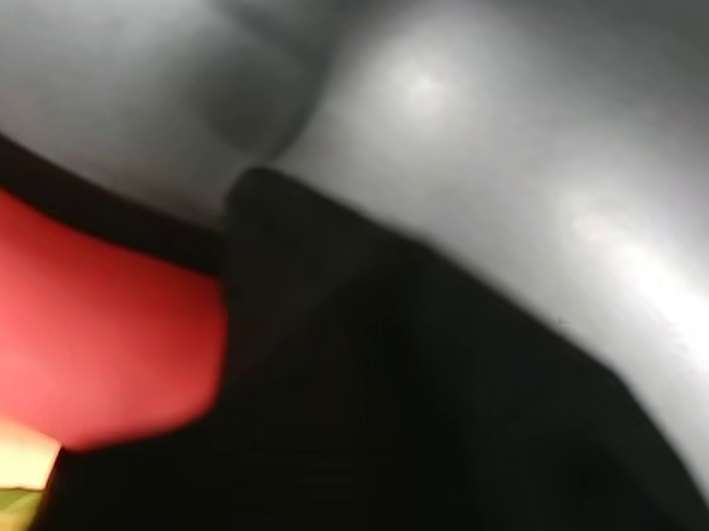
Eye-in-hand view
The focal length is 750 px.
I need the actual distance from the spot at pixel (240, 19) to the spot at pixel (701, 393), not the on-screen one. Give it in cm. 14.4 centimeters
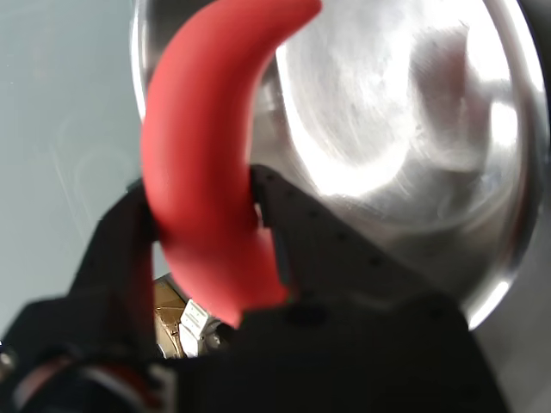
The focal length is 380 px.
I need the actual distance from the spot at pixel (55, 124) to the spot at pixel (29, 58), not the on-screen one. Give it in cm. 8.8 centimeters
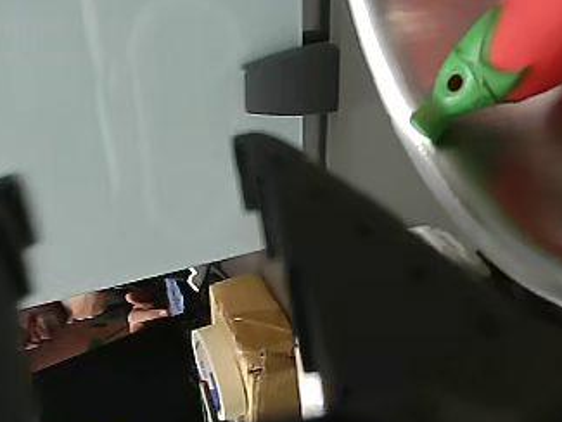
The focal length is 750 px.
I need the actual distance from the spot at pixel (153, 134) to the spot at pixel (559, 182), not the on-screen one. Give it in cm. 34.0 centimeters
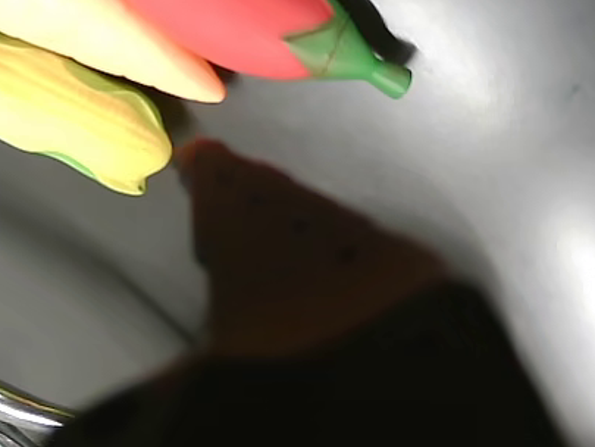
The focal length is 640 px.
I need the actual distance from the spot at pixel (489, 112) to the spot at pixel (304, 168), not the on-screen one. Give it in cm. 8.1 centimeters
